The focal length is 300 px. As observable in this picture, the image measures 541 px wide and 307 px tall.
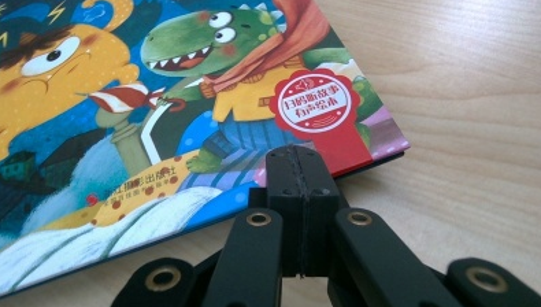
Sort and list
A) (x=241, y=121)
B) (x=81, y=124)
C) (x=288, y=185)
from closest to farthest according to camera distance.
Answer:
(x=288, y=185) → (x=241, y=121) → (x=81, y=124)

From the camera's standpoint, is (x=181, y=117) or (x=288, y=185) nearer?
(x=288, y=185)

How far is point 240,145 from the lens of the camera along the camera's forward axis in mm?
121

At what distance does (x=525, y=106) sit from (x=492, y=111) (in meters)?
0.015

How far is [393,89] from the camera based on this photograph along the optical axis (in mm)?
160

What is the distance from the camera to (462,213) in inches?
4.93

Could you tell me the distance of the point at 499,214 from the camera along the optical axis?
0.402 ft

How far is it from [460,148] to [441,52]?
6.2 cm

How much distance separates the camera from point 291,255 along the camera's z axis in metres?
0.075

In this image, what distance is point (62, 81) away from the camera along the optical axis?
0.559 ft

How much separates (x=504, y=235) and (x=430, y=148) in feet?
0.147

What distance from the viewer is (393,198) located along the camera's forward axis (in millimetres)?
132

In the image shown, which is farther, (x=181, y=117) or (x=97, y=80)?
(x=97, y=80)

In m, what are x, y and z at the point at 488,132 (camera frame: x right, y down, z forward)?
(0.102, -0.010, 0.140)

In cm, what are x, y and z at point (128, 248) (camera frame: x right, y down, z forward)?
(-4.9, 3.3, 10.2)

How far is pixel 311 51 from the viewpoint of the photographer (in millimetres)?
151

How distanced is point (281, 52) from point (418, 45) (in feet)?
0.269

